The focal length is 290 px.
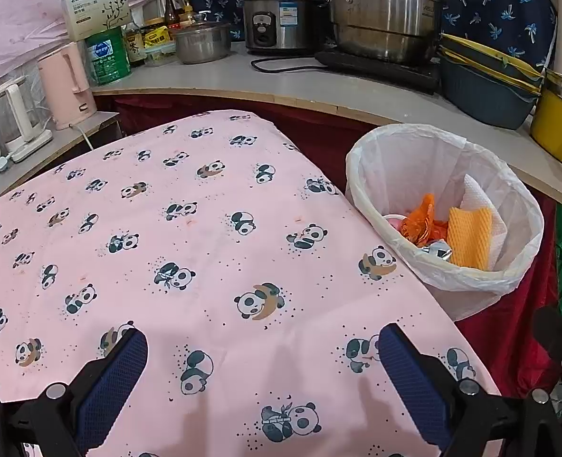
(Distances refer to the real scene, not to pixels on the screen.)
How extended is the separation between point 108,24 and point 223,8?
535 mm

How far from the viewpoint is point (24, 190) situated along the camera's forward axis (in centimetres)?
37.4

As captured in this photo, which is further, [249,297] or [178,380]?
[249,297]

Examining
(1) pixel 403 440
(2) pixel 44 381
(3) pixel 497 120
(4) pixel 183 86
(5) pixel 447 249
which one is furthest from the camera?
(4) pixel 183 86

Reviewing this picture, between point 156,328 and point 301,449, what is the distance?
0.446ft

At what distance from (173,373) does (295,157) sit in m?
0.270

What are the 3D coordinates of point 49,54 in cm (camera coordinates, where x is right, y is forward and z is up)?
(-61.4, 49.8, 49.1)

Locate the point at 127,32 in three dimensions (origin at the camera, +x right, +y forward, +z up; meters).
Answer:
(-0.545, 0.785, 0.735)

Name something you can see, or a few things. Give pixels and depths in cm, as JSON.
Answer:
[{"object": "pink kettle", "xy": [67, 84], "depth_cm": 57.5}, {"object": "bin", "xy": [444, 200], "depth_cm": 41.0}, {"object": "pink panda-print cloth", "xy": [174, 267], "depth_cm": 23.9}]

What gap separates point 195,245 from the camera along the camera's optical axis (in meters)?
0.258

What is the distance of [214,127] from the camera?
430mm

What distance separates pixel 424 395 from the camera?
7.1 centimetres

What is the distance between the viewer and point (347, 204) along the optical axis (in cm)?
28.9

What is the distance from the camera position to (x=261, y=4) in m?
0.630

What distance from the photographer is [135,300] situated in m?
0.215

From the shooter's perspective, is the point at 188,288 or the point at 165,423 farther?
the point at 188,288

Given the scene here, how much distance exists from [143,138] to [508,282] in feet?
1.756

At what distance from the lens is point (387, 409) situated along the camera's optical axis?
148 millimetres
